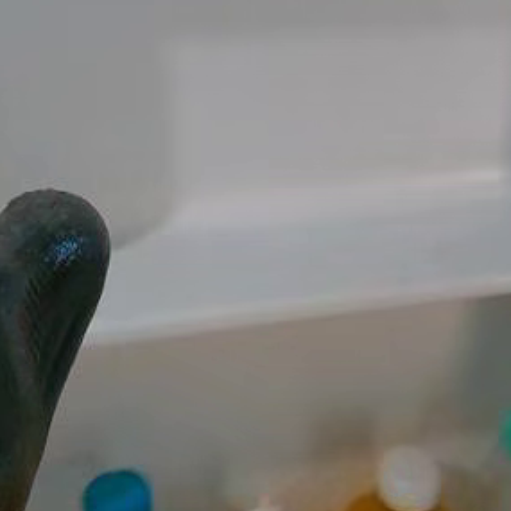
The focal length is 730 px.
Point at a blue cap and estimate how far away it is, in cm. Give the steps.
Position in the image: (115, 501)
Endpoints: (83, 508), (151, 508)
Size in pixels = 151 - 83 = 68 px
True size ≈ 2.8 cm
Depth = focal length × true size / size in pixels = 730 × 2.8 / 68 = 30.1 cm
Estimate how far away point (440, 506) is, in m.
0.35
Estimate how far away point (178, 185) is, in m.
0.27
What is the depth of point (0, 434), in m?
0.07
